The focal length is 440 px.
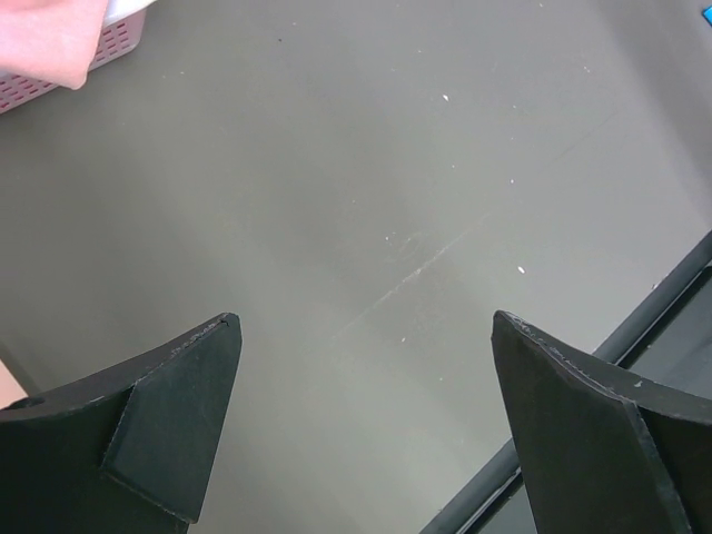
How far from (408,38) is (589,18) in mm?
230

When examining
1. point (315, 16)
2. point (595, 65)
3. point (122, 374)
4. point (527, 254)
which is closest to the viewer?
point (122, 374)

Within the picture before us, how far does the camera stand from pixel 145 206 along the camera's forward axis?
1.142ft

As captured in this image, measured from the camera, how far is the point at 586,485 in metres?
0.085

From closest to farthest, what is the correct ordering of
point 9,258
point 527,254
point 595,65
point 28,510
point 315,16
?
point 28,510
point 9,258
point 315,16
point 527,254
point 595,65

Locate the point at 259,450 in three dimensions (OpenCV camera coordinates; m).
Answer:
(-0.084, 0.149, 0.355)

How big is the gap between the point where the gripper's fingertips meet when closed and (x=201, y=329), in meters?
0.053

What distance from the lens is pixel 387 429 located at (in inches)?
15.15

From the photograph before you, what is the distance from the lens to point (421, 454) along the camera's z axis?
0.391 meters

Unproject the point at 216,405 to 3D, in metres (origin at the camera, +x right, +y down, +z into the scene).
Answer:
(-0.042, 0.040, 0.126)

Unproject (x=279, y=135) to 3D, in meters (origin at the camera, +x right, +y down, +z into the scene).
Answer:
(-0.072, -0.117, 0.383)

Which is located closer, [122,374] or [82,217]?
[122,374]

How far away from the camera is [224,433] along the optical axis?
1.143 feet

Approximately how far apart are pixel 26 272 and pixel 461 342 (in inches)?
14.30

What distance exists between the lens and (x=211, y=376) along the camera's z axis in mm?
122

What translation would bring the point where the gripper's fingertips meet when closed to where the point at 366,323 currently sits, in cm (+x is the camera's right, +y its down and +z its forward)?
(0.3, 3.0, 23.9)

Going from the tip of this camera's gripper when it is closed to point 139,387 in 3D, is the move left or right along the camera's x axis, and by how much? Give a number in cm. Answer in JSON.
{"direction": "left", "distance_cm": 4.5}

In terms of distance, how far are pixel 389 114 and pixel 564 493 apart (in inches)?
14.75

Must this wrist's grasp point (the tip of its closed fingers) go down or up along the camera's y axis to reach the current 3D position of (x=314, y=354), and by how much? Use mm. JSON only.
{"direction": "down", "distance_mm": 55}

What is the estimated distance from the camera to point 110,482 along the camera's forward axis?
0.247 feet

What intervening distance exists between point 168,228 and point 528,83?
15.30 inches

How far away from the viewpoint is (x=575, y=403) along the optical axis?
0.089 m

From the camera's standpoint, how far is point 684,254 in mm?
499

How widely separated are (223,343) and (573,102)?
483 millimetres

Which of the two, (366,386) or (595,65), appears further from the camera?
(595,65)

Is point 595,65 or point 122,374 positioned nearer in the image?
point 122,374

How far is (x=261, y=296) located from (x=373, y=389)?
0.127 metres
